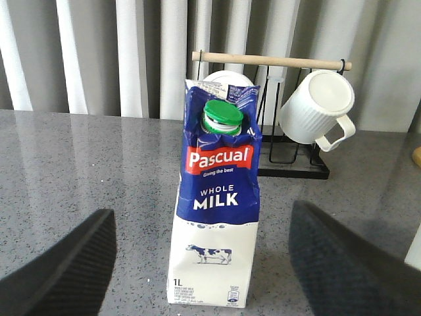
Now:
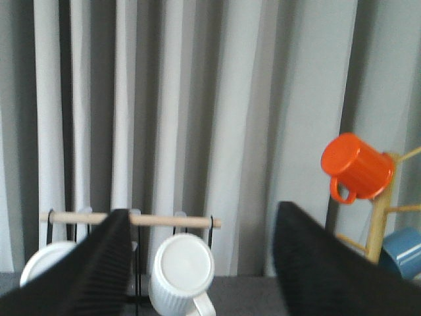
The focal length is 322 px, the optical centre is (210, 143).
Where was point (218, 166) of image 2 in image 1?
[330, 21]
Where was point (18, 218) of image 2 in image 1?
[144, 71]
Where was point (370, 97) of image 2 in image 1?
out of view
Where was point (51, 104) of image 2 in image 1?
out of view
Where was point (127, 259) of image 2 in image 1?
on the gripper
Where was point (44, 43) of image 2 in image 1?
out of view
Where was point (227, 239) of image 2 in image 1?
hidden
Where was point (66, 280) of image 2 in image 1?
on the gripper
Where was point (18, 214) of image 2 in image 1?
[144, 68]
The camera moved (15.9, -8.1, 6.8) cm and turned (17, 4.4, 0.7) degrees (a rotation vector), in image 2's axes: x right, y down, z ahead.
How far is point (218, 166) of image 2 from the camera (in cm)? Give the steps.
Same point in image 1: (330, 21)
Lens distortion: small
With the camera's turn undone = (330, 21) rotated by (-17, -4.4, -0.7) degrees = (295, 122)
Shift in x = 295 - 218 = 77 px
Pixels from centre = 295 - 210 = 85 px
Depth = (focal length * move right - pixels from centre * move ahead) / shift = (322 * 15.9 - 85 * 6.8) / 77 = (5119.8 - 578) / 77 = 4541.8 / 77 = 59.0 cm
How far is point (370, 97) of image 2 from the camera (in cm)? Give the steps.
Same point in image 1: out of view, so can't triangulate
Depth by eye ~ 60.5 cm
